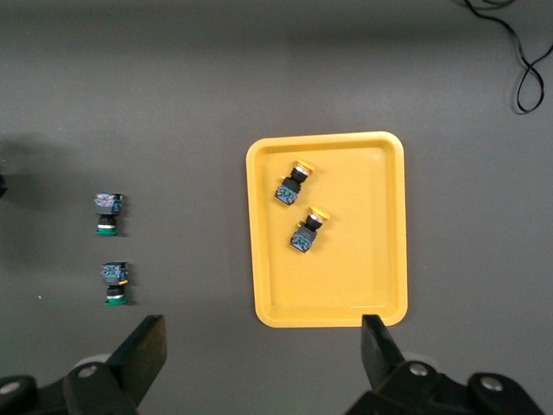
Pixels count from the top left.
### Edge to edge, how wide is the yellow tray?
0.268 m

